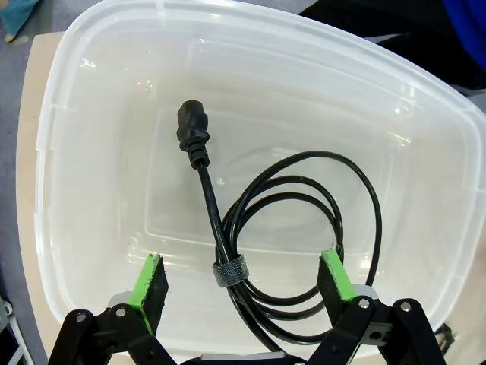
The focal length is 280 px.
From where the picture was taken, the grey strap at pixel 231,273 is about 14.2 cm away.
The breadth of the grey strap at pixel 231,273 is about 1.7 cm.
